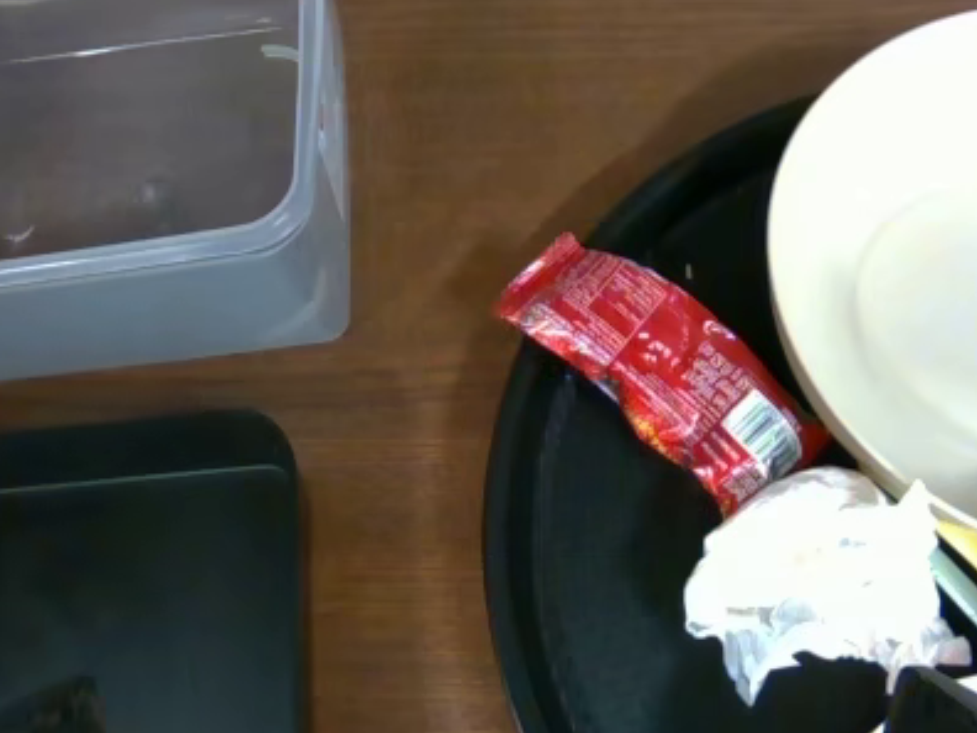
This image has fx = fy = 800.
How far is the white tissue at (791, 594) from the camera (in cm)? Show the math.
Real size ≈ 7.8 cm
Opposite edges: (685, 623), (929, 558)
Apparent size = √((929 − 685)² + (623 − 558)²) = 253 px
Depth = focal length × real size / apparent size = 800 × 7.8 / 253 = 24.7 cm
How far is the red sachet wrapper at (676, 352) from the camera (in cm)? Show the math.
Real size ≈ 4.5 cm
Opposite edges: (625, 412), (711, 314)
Apparent size = √((711 − 625)² + (412 − 314)²) = 130 px
Depth = focal length × real size / apparent size = 800 × 4.5 / 130 = 27.7 cm
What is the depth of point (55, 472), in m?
0.30
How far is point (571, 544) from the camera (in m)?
0.28
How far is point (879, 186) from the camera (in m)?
0.30
